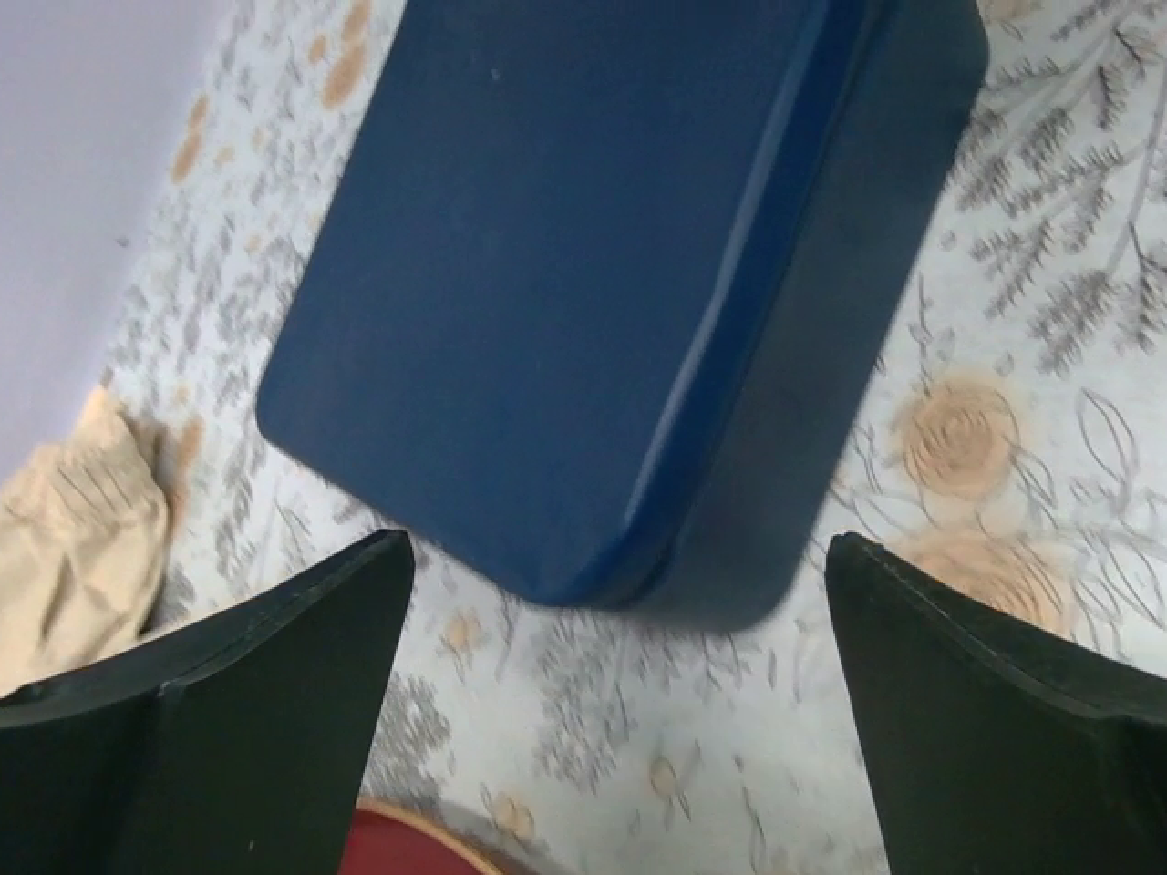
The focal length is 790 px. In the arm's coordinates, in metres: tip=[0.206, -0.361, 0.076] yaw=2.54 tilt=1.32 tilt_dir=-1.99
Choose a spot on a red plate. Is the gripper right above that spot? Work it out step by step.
Red plate: at (389, 839)
Where the gripper would land: (646, 553)
Offset right in the picture ≈ -0.125 m
Offset up in the picture ≈ -0.060 m
Picture right, in the arm's axes = (cos(yaw), sin(yaw)) = (cos(2.54), sin(2.54)) = (-0.824, 0.566)
Picture up, in the arm's axes = (-sin(yaw), cos(yaw)) = (-0.566, -0.824)
Move = offset right · picture right + offset up · picture up = -0.125 · (-0.824, 0.566) + (-0.060) · (-0.566, -0.824) = (0.137, -0.021) m
Goal = tip + move = (0.206, -0.361) + (0.137, -0.021) = (0.343, -0.382) m
Length of the move = √(0.137² + (-0.021)²) = 0.139 m
Lined up (within 0.02 m)? 0.139 ≥ 0.02, so no
